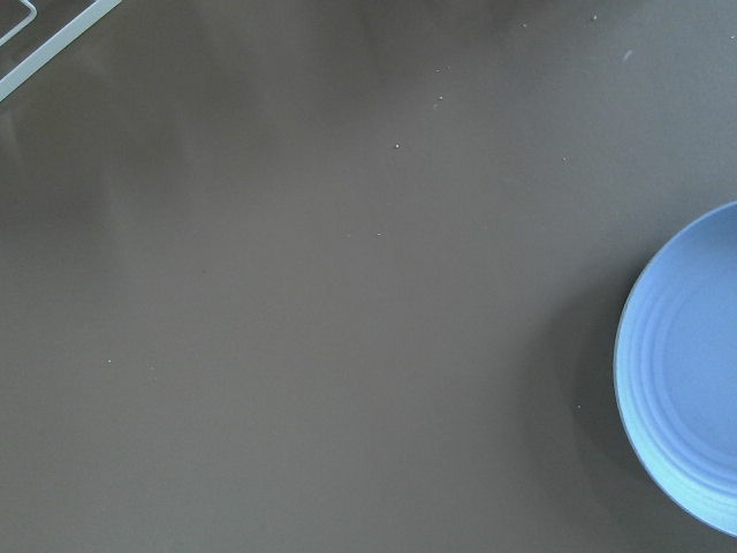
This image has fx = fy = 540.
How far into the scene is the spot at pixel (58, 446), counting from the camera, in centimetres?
37 cm from the camera.

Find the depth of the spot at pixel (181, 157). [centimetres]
Maybe 38 cm.

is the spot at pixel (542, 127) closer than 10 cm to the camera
no

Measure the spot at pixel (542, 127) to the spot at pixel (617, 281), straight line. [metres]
About 0.12 m, straight-line.

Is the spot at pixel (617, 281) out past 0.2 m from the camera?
yes

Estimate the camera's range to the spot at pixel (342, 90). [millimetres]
Somewhere near 375 mm.

